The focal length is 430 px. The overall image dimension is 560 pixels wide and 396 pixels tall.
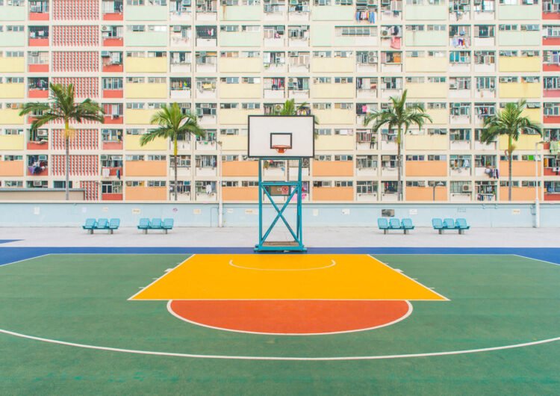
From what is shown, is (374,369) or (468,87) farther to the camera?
(468,87)

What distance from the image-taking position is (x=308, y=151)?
22641 millimetres

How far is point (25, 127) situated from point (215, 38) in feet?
85.1

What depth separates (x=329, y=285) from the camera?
47.4 ft

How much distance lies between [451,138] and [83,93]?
4601 centimetres

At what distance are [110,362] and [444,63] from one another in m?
55.0

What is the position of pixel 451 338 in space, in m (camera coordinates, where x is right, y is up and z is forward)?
(3.61, -2.97, 9.16)

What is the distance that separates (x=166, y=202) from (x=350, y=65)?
29.8m

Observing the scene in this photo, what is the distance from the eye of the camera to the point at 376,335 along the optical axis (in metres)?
9.41

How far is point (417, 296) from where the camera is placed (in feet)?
42.7

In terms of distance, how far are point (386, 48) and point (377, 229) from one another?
91.6 feet

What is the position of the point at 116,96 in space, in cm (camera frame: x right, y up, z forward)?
(-2030, 1253, 5388)

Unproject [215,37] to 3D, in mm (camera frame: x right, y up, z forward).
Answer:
(-8002, 19842, 53875)

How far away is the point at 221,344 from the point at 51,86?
40411 millimetres

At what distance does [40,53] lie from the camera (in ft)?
177

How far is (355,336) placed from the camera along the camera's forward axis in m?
9.30

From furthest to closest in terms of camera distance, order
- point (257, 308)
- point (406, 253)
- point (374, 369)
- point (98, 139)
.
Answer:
point (98, 139), point (406, 253), point (257, 308), point (374, 369)

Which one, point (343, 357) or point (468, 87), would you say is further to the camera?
point (468, 87)

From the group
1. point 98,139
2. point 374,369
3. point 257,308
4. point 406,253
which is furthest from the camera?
point 98,139

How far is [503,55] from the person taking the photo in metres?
53.7

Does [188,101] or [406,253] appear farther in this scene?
[188,101]

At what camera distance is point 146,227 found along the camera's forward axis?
31.7m

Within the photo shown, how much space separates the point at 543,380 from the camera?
710 cm
